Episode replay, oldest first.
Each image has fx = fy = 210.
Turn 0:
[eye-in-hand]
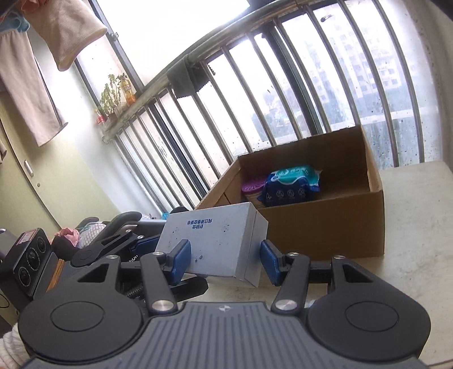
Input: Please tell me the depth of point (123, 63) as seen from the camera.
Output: About 39.4 in.
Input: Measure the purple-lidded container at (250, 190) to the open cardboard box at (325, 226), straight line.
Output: About 8.9 in.
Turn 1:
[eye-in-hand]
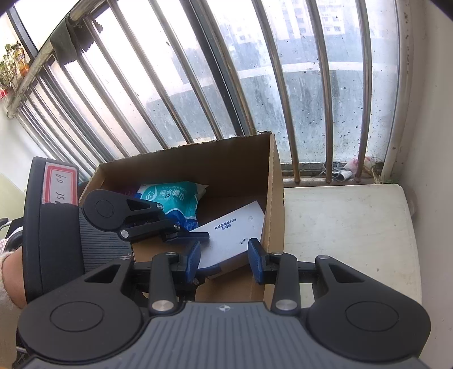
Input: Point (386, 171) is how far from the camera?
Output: About 20.3 in.
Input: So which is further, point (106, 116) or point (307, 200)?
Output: Point (106, 116).
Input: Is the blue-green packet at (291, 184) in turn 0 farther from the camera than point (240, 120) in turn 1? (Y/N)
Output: N.
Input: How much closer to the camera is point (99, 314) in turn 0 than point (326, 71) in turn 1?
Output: 14.0 in.
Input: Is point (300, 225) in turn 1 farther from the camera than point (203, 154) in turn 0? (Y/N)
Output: N.
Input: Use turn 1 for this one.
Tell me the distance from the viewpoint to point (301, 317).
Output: About 2.0 in.
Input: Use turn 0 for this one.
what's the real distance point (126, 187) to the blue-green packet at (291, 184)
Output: About 60.2 in.
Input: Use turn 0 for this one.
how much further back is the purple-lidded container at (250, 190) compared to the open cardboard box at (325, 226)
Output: About 8.4 in.
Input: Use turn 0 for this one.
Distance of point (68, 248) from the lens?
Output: About 19.1 in.
